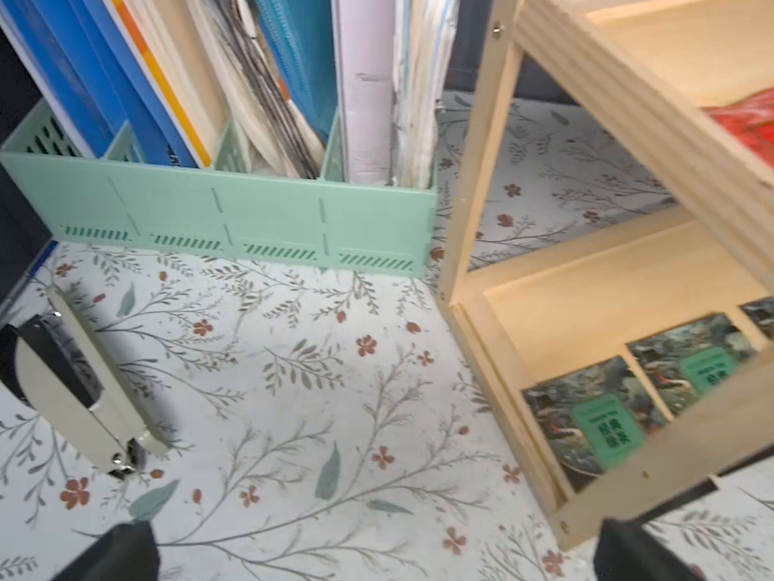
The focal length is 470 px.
Fingertips: closer than 680 mm to the mint-green file organizer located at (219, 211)? (yes/no)
Answer: Yes.
